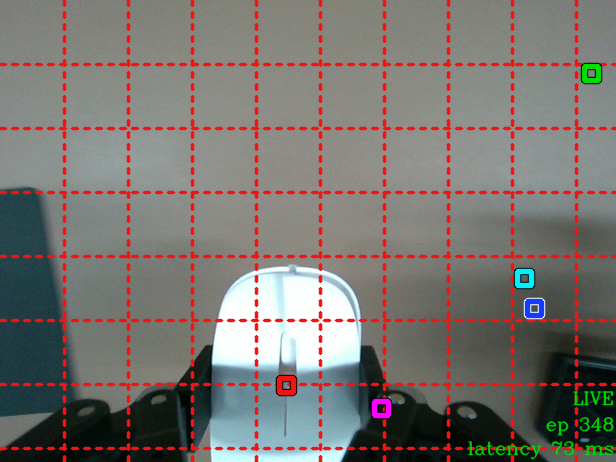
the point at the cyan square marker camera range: 12.9 inches.
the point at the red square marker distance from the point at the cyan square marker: 10.6 inches.
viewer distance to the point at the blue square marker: 13.0 inches.
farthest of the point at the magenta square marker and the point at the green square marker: The point at the green square marker.
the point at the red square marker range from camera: 5.7 inches.
